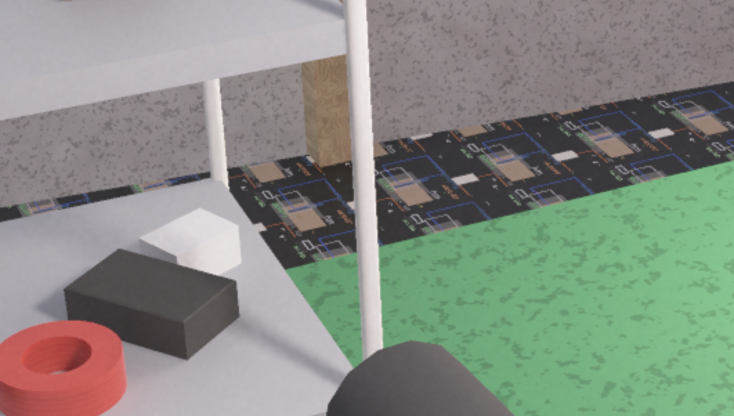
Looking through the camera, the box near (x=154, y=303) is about 95.1 centimeters away.
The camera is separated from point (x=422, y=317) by 135.6 centimeters.
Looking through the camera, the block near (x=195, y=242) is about 100.0 centimeters away.
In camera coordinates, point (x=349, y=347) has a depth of 132.7 centimeters.
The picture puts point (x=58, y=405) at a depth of 89.8 centimeters.
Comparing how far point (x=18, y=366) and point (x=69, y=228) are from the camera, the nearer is point (x=18, y=366).
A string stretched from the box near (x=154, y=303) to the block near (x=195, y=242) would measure 5.9 centimeters.
